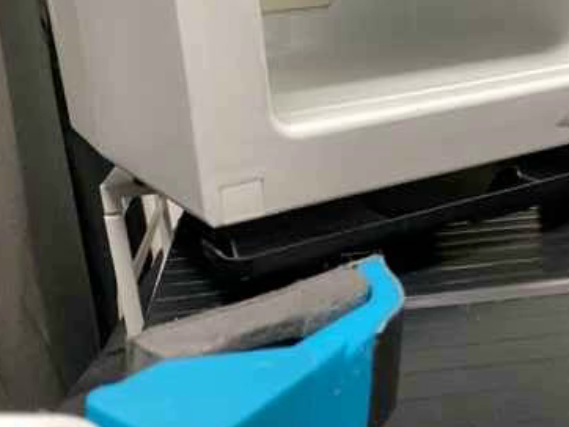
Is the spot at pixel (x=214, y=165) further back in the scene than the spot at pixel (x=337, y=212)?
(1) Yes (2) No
(2) No
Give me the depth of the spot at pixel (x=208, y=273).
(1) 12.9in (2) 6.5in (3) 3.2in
(1) 12.9in
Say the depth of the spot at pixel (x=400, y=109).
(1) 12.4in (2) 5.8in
(1) 12.4in
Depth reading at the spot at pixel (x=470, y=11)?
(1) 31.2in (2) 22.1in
(2) 22.1in
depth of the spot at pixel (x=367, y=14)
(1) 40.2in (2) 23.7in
(2) 23.7in
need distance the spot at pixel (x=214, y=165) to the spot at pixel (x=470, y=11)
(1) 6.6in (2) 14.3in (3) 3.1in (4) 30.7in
(2) 14.3in
